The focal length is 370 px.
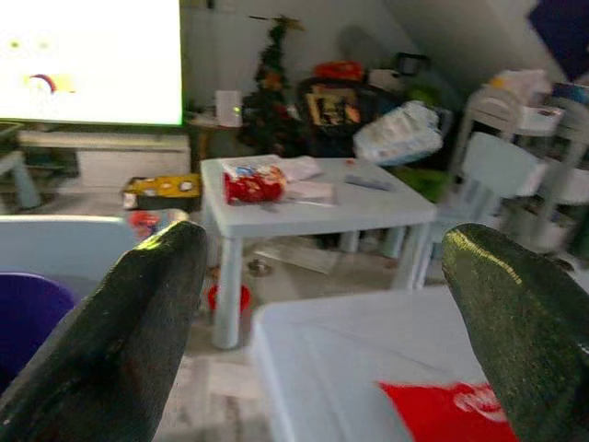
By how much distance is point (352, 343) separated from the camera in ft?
0.989

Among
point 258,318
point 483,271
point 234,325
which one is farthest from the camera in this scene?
point 234,325

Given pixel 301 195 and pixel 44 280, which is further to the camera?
pixel 301 195

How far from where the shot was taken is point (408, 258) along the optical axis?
135.2 centimetres

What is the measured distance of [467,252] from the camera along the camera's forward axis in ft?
0.289

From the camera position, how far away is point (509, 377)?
0.245 ft

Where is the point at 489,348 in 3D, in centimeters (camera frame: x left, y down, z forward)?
(-4.2, 2.9, 8.1)

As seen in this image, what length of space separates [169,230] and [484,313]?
0.072 meters

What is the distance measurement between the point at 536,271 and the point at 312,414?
21.1 cm

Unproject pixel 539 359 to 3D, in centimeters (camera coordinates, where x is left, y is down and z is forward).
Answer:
(-4.3, 2.6, 6.5)

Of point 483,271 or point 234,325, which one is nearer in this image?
point 483,271

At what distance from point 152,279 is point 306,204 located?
3.636 feet

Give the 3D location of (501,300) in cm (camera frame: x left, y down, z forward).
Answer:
(-4.2, 1.8, 7.6)

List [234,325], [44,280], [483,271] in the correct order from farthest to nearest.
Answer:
1. [234,325]
2. [44,280]
3. [483,271]

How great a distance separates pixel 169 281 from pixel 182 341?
0.87 inches

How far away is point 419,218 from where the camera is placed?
123.2cm

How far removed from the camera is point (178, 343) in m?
0.082

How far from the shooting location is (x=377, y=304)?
34.7cm

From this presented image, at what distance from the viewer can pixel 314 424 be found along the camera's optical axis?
237 mm

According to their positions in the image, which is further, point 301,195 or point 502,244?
point 301,195

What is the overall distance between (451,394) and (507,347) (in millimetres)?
204

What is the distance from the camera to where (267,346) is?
0.287 meters
